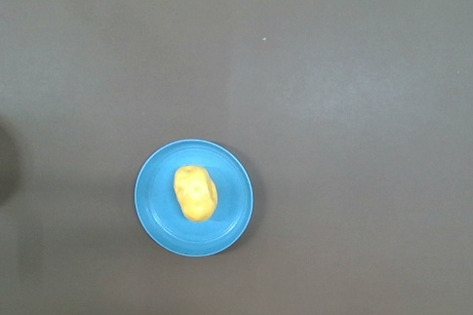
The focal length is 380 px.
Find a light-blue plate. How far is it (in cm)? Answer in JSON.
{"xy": [185, 237], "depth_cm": 65.1}
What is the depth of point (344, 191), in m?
0.638
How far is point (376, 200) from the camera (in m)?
0.638
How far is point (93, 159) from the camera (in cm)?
64.5
